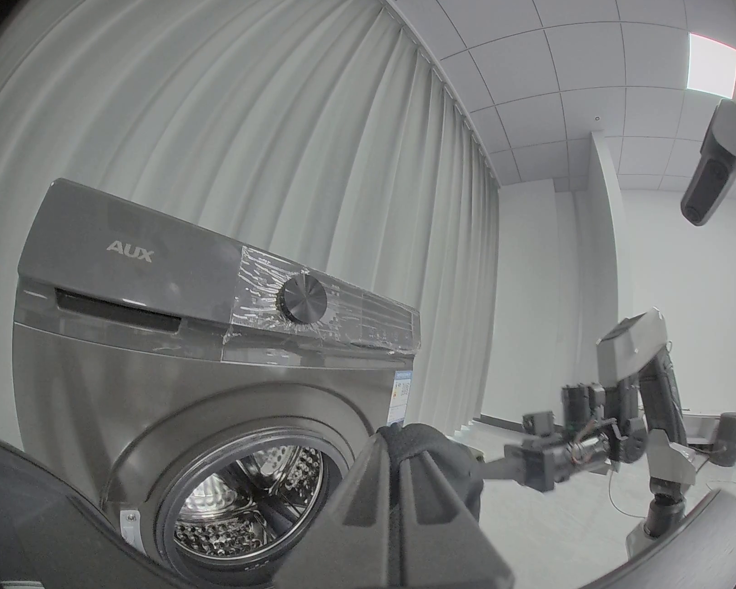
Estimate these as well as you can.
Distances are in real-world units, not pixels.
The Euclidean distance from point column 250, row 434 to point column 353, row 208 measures 84 cm.
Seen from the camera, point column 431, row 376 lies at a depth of 137 cm.
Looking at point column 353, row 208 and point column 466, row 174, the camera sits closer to point column 353, row 208.
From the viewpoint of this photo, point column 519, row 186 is 250 cm away.
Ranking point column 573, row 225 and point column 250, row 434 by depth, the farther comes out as point column 573, row 225.
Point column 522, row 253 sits 234 cm from the camera.
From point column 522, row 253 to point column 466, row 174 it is 118 cm.
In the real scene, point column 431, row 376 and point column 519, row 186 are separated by 268 cm, point to point.
